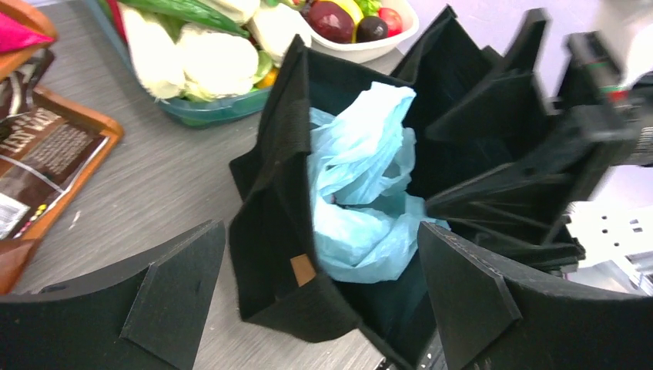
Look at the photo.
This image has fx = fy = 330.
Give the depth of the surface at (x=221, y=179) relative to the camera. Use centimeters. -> 46.6
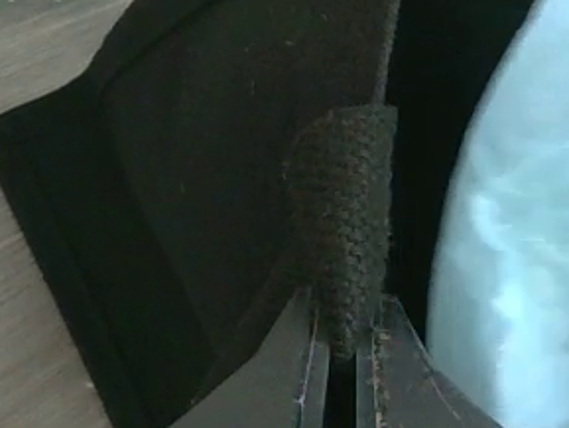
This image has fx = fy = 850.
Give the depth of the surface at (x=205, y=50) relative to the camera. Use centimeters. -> 17.9
